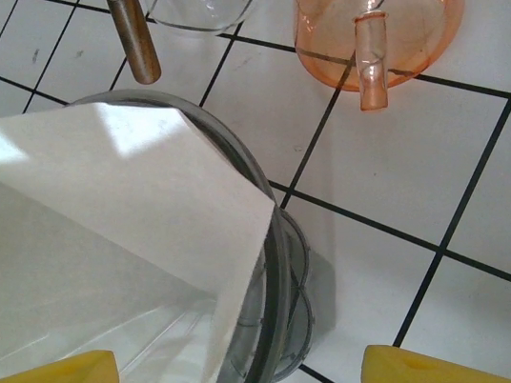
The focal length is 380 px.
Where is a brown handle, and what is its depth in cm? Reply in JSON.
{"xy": [127, 12], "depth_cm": 24.4}
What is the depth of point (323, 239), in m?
0.24
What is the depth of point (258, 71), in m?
0.29
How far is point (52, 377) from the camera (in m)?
0.07
